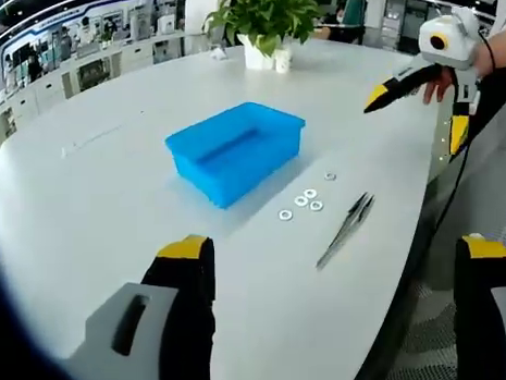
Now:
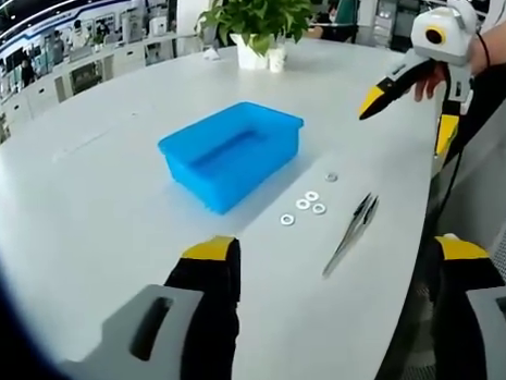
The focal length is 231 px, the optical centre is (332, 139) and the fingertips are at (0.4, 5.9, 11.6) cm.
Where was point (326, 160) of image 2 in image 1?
[326, 159]
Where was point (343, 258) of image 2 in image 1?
[336, 253]
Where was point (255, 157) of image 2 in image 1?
[258, 155]
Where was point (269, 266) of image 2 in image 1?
[265, 259]
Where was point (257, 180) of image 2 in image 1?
[259, 177]
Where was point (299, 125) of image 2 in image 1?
[301, 125]
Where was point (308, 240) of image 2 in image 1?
[304, 235]
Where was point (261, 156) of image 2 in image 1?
[264, 154]
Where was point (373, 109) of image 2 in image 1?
[375, 105]
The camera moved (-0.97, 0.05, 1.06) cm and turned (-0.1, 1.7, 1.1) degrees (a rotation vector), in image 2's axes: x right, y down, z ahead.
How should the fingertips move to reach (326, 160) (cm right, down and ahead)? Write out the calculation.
Match in image 1: (326, 159)
Lens distortion: small
With the camera's turn undone = (326, 159) rotated by (0.1, -1.7, -1.1) degrees = (320, 159)
Shift in x = 320 - 326 = -6 px, too small to triangulate
Estimated depth ≈ 32.4 cm
Right of the camera = (x - centre x) * depth / focal length = (326 - 332) * 32.4 / 231 = -0.8 cm
Down from the camera = (y - centre y) * depth / focal length = (160 - 139) * 32.4 / 231 = 2.9 cm
From the fingertips = (right, down, depth) - fingertips = (-0.8, 2.9, 32.4) - (0.4, 5.9, 11.6) = (-1.2, -3.0, 20.8) cm
Between the fingers? no
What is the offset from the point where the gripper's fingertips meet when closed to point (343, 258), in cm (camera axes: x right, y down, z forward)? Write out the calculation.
Match in image 1: (336, 253)
Lens distortion: large, but it mostly cancels out here
With the camera's turn undone = (336, 253) rotated by (0.1, -1.7, -1.1) degrees = (331, 252)
Shift in x = 331 - 343 = -12 px
Pixels from centre = 331 - 332 = -1 px
Depth = (focal length * move right - pixels from centre * move ahead) / shift = (231 * (-0.97) - (-1) * 1.06) / (-12) = (-224.07 - (-1.06)) / (-12) = -223.01 / (-12) = 18.6 cm
Right of the camera ≈ 1.0 cm
Down from the camera ≈ 10.6 cm
From the fingertips = (right, down, depth) - fingertips = (1.0, 10.6, 18.6) - (0.4, 5.9, 11.6) = (0.6, 4.7, 7.0) cm
Between the fingers? no
